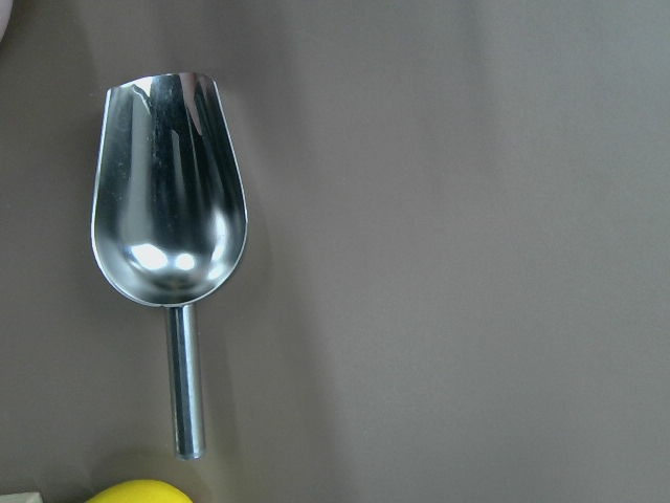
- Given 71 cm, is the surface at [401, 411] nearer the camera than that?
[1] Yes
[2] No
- [1]
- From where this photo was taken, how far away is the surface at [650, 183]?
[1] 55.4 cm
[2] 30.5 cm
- [2]
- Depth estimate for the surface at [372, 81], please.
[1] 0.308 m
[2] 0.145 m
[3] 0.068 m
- [1]
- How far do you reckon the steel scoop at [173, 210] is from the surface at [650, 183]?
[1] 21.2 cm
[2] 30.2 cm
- [2]
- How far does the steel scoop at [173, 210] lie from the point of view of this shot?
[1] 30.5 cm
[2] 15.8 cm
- [1]
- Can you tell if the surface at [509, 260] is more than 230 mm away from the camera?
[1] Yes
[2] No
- [1]
